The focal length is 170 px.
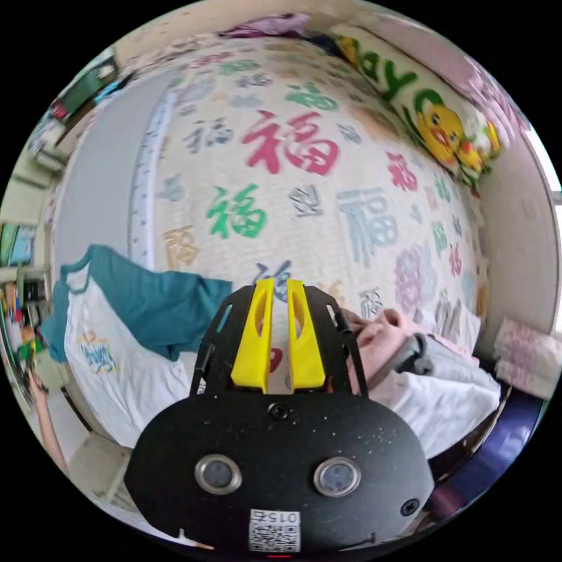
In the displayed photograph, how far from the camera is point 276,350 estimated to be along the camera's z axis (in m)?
0.39

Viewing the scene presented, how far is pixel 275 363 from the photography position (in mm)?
395

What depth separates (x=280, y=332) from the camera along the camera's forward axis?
39.0 centimetres

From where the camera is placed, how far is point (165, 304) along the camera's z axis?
342 millimetres

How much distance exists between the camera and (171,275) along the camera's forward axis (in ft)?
1.16

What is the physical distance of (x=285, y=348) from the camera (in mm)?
393
